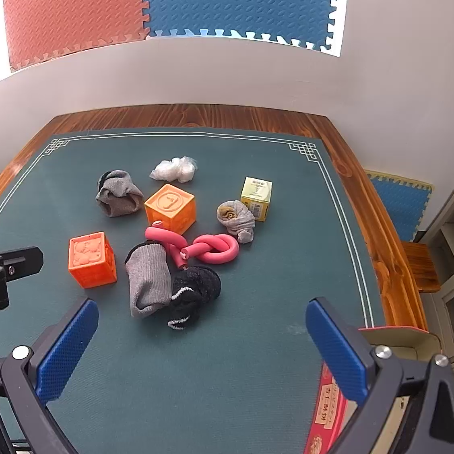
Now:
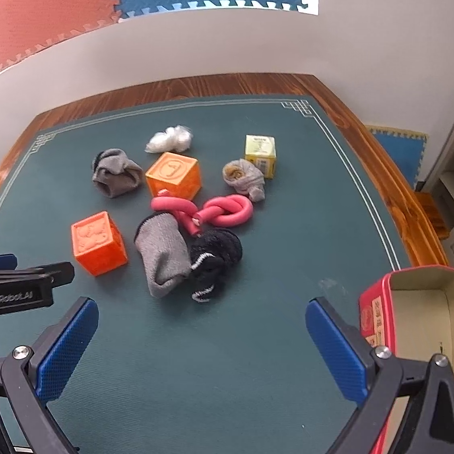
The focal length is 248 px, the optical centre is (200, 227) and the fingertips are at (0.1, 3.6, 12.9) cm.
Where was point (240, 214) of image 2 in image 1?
[226, 254]
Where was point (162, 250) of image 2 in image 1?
[147, 278]
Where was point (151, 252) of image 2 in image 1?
[137, 278]
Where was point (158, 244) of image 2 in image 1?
[144, 272]
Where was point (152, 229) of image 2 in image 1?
[142, 256]
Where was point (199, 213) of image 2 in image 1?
[187, 248]
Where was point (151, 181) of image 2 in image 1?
[149, 210]
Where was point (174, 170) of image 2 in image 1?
[171, 203]
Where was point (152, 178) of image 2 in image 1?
[150, 208]
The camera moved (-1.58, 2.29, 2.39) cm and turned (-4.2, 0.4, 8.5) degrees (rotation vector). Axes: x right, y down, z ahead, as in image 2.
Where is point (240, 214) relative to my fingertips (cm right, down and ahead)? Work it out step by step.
Same point in image 1: (226, 254)
Lens distortion: small
Without the rotation = (226, 254) rotated by (4.2, -0.4, -8.5) degrees = (226, 232)
Parallax in y = 232 - 214 = 18 px
Pixels from centre = 232 - 227 = 5 px
Depth = (focal length * move down - pixels from centre * move ahead) / parallax = (248 * 2.29 - 5 * 2.39) / 18 = (567.92 - 11.95) / 18 = 555.97 / 18 = 30.9 cm
Right of the camera = (x - centre x) * depth / focal length = (240 - 200) * 30.9 / 248 = 5.0 cm
Down from the camera = (y - centre y) * depth / focal length = (214 - 227) * 30.9 / 248 = -1.6 cm
Offset = (right, down, depth) - fingertips = (5.0, -1.6, 30.9) - (0.1, 3.6, 12.9) = (4.9, -5.2, 18.0) cm
Between the fingers? no
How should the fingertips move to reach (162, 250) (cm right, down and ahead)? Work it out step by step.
Same point in image 1: (147, 278)
Lens distortion: too large to triangulate
Depth: about 25.1 cm
Right of the camera = (x - centre x) * depth / focal length = (162 - 200) * 25.1 / 248 = -3.8 cm
Down from the camera = (y - centre y) * depth / focal length = (250 - 227) * 25.1 / 248 = 2.3 cm
Offset = (right, down, depth) - fingertips = (-3.8, 2.3, 25.1) - (0.1, 3.6, 12.9) = (-3.9, -1.3, 12.2) cm
Between the fingers? no
